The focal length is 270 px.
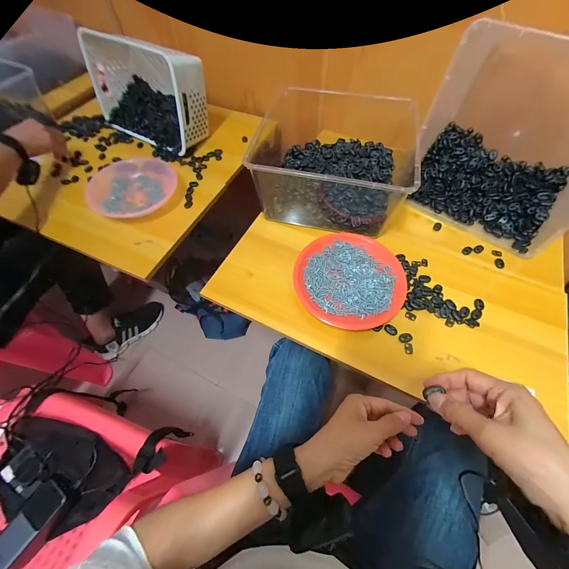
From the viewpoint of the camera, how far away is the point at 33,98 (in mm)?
685

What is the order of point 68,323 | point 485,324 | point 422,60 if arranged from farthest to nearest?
1. point 68,323
2. point 422,60
3. point 485,324

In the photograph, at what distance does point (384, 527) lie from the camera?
1.340 feet

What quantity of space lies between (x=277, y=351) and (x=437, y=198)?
1.527ft

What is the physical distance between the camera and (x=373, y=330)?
0.457 meters

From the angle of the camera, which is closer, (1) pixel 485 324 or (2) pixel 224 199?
(1) pixel 485 324

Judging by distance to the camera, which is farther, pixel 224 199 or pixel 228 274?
pixel 224 199

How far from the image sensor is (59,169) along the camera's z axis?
25.47 inches

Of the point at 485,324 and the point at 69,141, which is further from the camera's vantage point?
the point at 69,141

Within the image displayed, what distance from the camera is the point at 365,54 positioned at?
23.24 inches

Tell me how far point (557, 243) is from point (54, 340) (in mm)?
1229

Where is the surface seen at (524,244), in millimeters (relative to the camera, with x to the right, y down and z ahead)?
(469, -78, 532)

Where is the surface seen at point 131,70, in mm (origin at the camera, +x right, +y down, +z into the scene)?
(-405, -568, 720)

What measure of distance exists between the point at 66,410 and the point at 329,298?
2.112 feet

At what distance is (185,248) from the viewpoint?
0.861m

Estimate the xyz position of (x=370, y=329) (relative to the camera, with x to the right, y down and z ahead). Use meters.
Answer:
(0.143, 0.075, 0.456)

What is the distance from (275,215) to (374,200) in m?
0.205

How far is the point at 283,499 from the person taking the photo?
10.89 inches

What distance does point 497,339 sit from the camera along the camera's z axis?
1.466ft

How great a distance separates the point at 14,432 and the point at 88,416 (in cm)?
15.3

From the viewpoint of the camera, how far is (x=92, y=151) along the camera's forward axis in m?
0.704

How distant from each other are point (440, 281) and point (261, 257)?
1.166 ft

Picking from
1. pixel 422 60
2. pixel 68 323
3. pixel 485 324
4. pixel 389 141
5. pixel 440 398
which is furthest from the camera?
pixel 68 323
